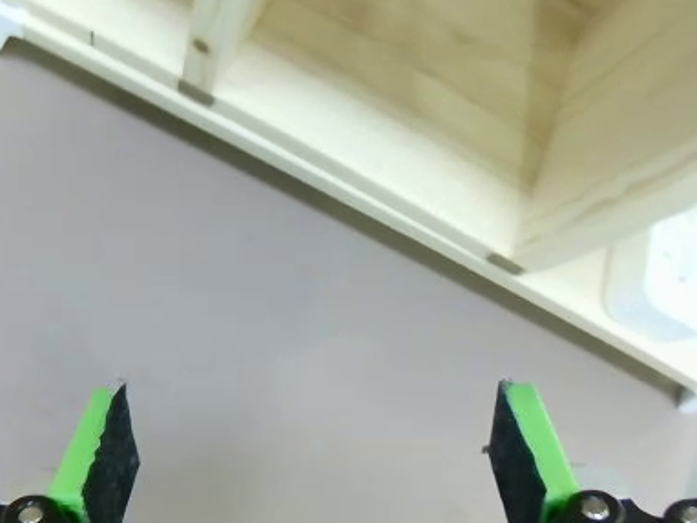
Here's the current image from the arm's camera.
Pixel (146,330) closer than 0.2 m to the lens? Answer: no
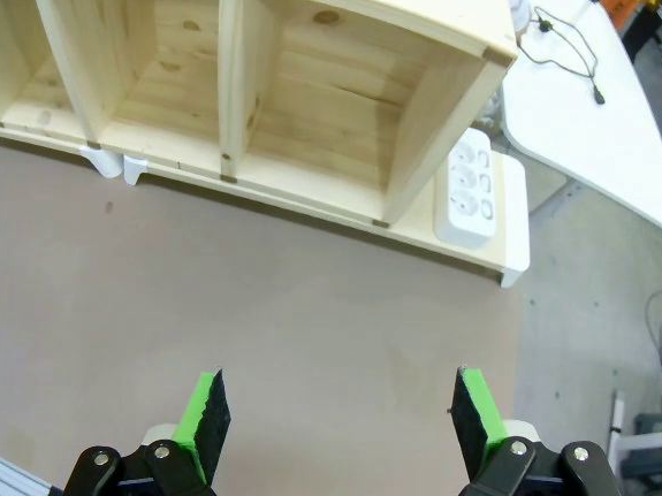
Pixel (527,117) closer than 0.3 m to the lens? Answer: no
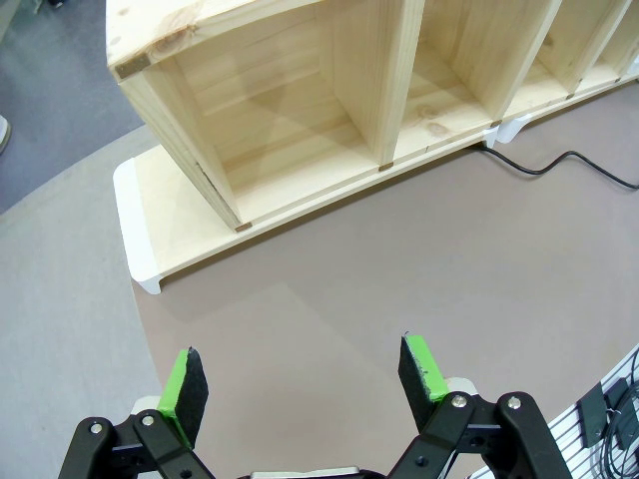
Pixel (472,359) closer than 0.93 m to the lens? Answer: yes
